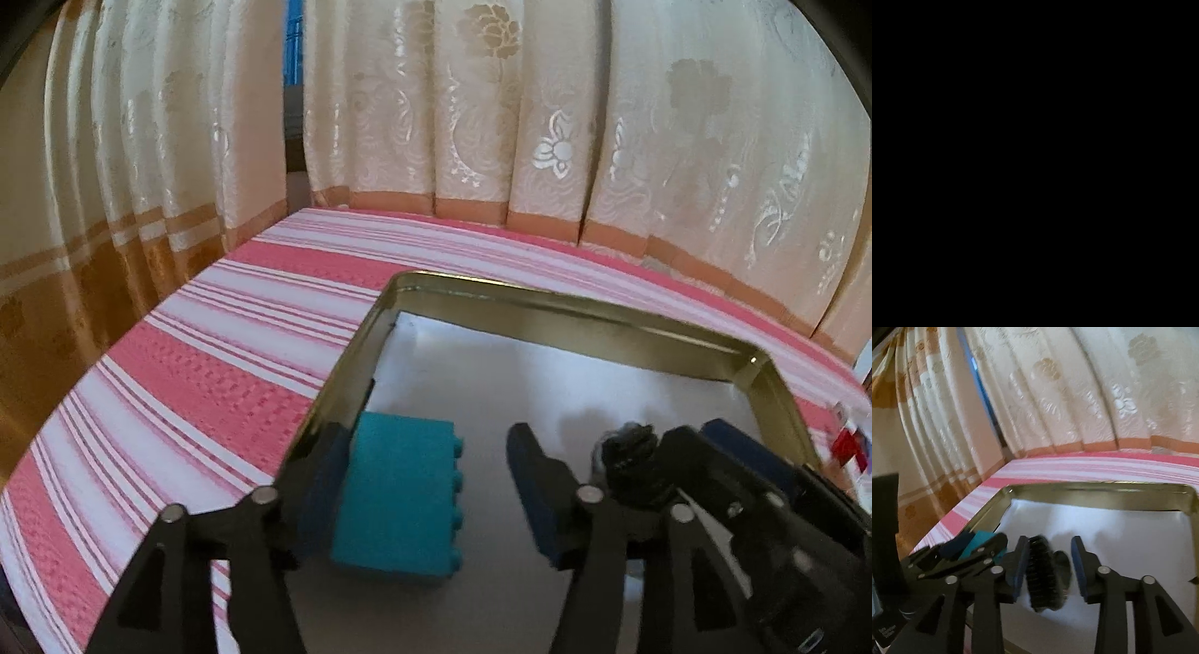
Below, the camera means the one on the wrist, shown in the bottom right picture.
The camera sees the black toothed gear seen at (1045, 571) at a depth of 11.0 cm.
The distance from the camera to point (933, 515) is 88.9 cm.
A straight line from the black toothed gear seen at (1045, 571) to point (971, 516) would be 27.4 cm long.
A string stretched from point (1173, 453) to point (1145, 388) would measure 17.1 cm.
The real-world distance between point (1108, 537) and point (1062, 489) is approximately 9.2 cm.
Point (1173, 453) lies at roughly 25.4 cm from the camera.
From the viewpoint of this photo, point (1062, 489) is 21.6 cm away.
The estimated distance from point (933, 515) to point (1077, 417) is 102.9 cm.
